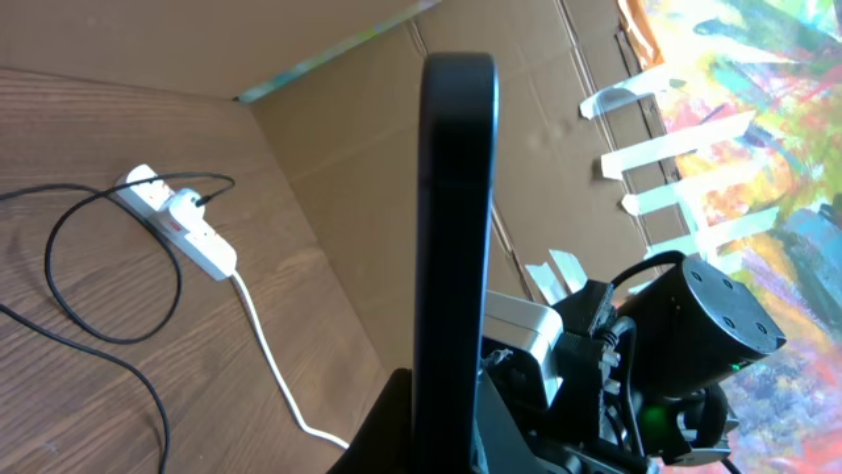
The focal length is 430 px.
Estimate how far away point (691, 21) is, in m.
0.906
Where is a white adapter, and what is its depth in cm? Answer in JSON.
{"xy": [162, 206], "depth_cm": 59.5}
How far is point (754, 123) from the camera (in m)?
0.943
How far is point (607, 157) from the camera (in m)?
0.986
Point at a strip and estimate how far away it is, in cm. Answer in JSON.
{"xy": [726, 129], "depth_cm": 95.0}
